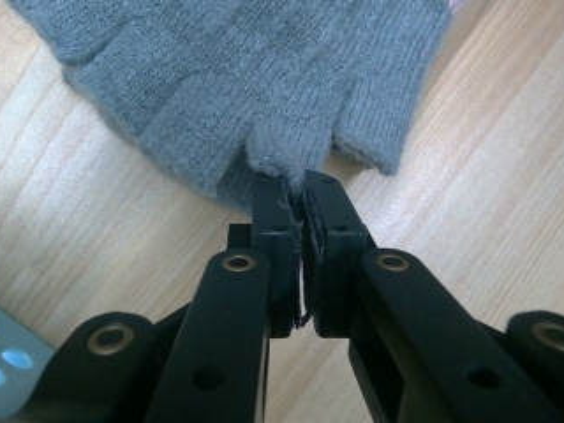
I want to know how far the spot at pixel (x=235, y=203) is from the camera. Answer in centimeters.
About 13.5 cm.
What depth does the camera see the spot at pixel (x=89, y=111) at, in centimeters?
Maybe 14.1 cm.
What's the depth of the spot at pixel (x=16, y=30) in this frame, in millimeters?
It's about 140 mm away.
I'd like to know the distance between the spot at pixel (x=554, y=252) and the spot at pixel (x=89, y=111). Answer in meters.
Roughly 0.194 m.
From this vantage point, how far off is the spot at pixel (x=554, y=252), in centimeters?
That's 16.1 cm.
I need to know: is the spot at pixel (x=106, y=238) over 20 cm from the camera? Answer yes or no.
no
